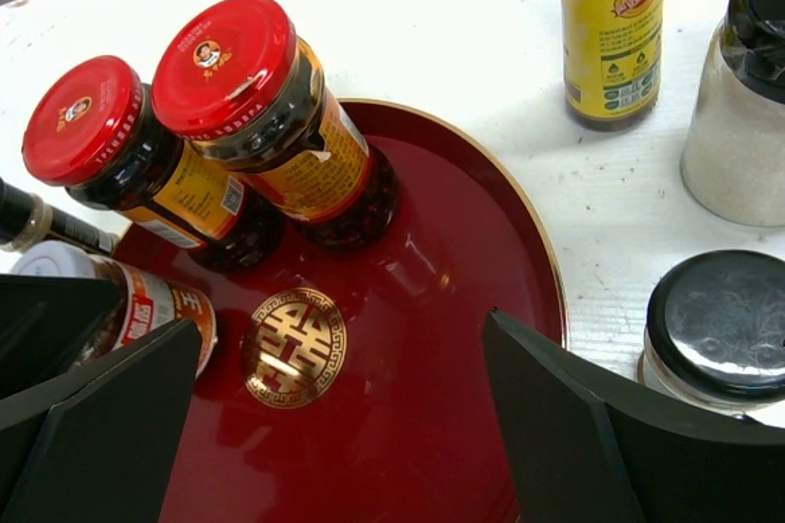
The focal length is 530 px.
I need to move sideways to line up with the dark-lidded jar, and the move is 3.9 inches to the right.
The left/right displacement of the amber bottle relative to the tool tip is 4.3 inches to the right.
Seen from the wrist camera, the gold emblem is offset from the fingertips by 1.2 inches to the left.
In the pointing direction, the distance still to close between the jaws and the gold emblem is 3.0 inches.
